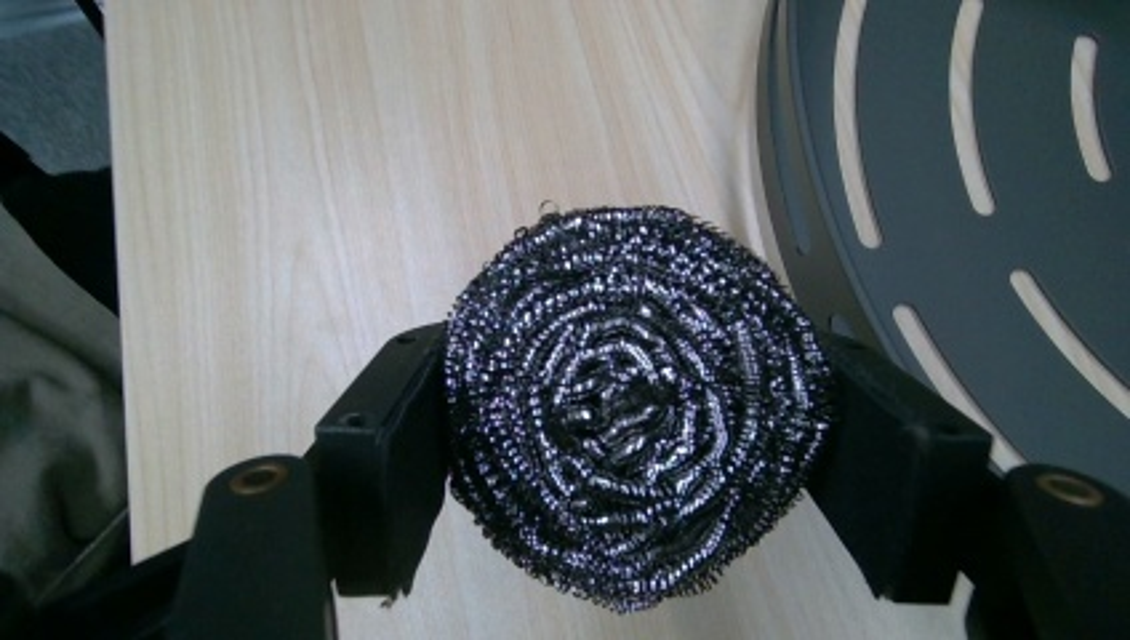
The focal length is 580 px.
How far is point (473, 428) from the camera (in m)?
0.072
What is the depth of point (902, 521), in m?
0.067
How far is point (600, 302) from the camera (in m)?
0.069
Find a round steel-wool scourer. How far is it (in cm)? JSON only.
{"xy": [638, 372], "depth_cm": 6.6}
